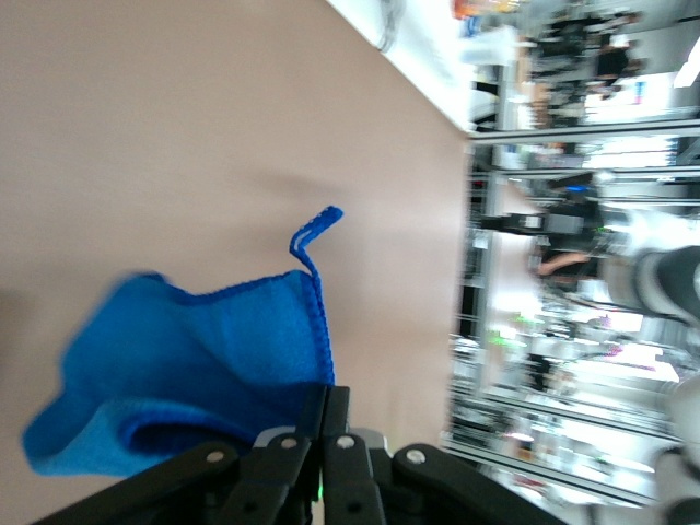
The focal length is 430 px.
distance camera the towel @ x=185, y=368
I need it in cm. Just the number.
16.6

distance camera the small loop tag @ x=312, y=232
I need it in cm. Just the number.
21.2

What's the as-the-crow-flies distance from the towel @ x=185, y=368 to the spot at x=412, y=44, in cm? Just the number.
110.0

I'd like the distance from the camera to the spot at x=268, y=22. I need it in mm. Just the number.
605

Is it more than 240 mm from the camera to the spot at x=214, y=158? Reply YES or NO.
YES.

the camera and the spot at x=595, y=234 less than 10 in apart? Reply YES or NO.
NO.

